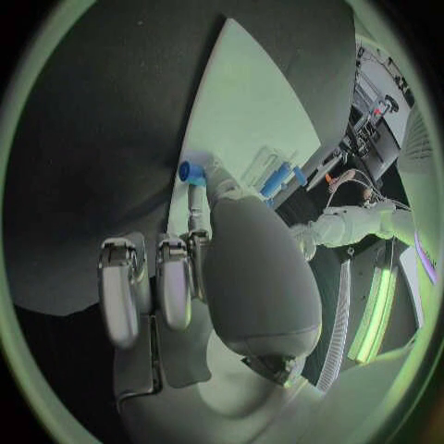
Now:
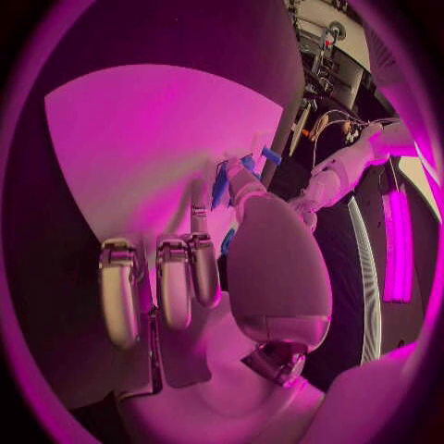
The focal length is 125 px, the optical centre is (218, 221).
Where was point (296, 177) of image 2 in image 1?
[305, 212]
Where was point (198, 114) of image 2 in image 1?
[277, 109]
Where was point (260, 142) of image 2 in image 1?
[297, 159]
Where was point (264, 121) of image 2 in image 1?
[305, 144]
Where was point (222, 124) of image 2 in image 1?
[284, 127]
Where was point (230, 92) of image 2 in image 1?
[298, 109]
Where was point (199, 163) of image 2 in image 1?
[261, 142]
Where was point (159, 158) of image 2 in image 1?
[247, 118]
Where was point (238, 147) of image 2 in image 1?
[283, 151]
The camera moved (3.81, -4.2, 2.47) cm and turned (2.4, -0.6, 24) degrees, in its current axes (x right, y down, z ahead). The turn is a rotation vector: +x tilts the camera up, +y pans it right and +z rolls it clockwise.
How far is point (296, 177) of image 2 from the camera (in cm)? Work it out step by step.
Match in image 1: (305, 212)
Lens distortion: too large to triangulate
Depth by eye ≈ 168.4 cm
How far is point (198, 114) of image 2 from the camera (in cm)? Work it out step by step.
Match in image 1: (277, 109)
Lens distortion: too large to triangulate
Depth by eye ≈ 8.7 cm
